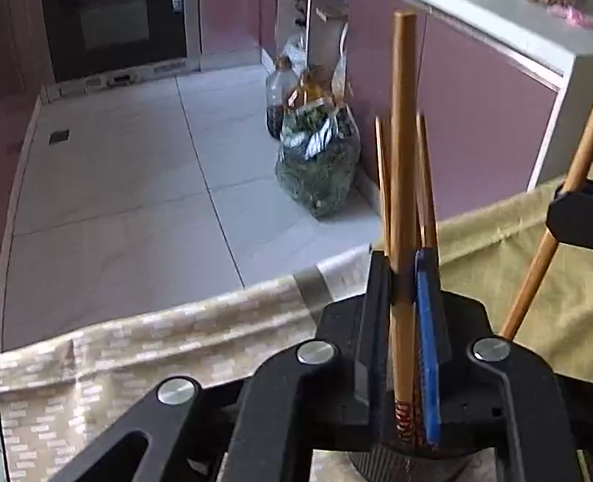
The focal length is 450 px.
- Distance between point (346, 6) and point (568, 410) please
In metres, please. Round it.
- Around 1.6 m.
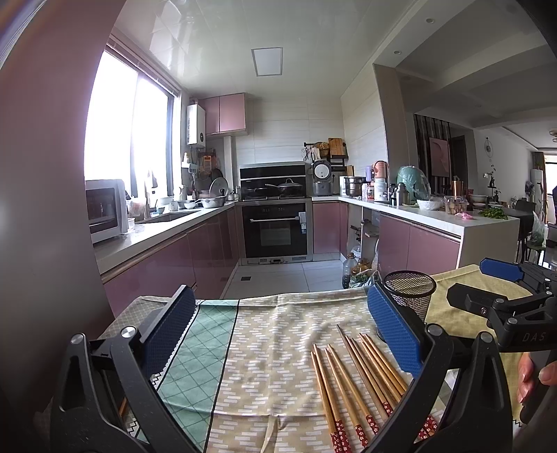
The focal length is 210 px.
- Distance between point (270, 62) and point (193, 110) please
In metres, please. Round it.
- Around 1.1 m.
